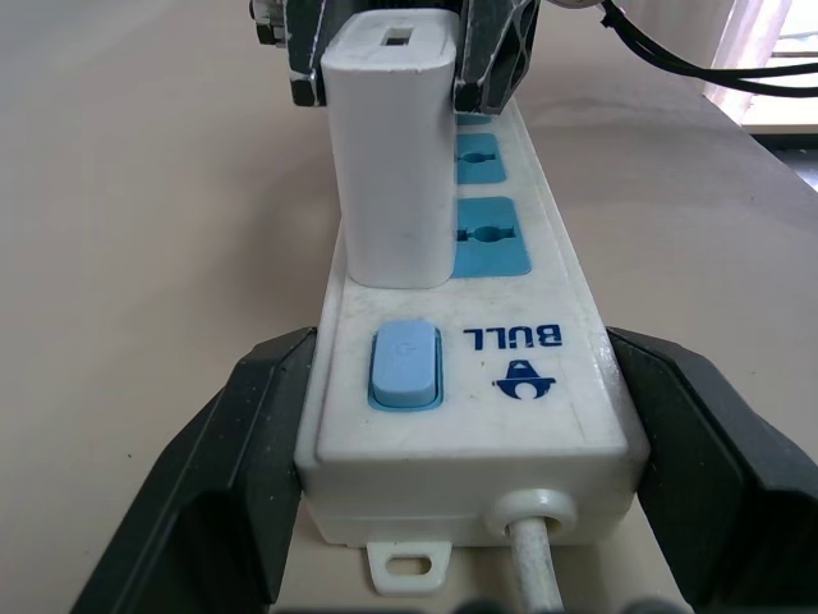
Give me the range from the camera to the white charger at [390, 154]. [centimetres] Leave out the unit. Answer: 8.6
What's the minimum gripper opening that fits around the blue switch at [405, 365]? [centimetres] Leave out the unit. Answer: 1.2
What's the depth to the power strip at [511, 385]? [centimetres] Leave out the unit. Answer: 8.8
